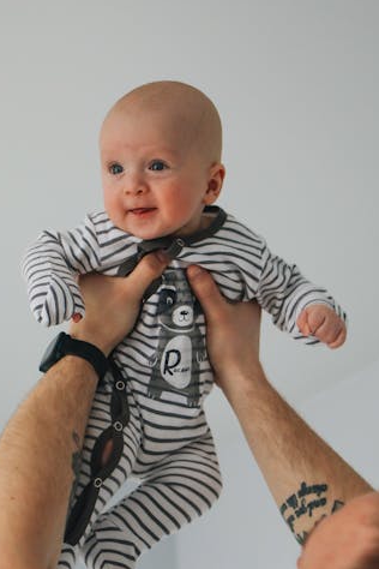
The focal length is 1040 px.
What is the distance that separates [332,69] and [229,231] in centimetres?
101

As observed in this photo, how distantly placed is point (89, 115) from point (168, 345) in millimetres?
1174

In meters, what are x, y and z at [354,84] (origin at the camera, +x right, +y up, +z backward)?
(0.33, 0.40, -2.11)

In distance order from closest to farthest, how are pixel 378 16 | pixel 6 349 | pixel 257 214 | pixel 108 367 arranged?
pixel 108 367 → pixel 378 16 → pixel 257 214 → pixel 6 349

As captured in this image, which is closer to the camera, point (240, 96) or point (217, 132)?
point (217, 132)

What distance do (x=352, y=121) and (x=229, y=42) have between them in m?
0.35

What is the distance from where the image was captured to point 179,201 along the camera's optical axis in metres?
1.07

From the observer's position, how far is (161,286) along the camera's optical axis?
111cm

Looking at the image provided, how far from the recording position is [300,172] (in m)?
2.35

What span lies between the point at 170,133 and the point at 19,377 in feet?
7.41

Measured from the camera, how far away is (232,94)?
83.9 inches

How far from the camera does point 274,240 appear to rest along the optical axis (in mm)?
2636

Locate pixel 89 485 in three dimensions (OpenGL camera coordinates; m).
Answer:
(-0.10, -0.19, -0.99)

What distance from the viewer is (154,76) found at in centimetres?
214

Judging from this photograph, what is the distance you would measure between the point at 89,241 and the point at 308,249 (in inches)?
62.3

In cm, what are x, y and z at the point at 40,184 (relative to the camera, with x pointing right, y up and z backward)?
(-34, 23, -237)

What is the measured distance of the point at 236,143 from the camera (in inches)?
89.0

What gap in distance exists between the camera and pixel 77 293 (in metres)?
1.05

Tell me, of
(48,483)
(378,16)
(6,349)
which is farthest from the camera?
(6,349)

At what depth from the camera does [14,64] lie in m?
2.04

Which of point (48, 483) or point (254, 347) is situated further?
point (254, 347)

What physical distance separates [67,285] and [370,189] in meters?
1.48

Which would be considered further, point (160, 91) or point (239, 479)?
point (239, 479)
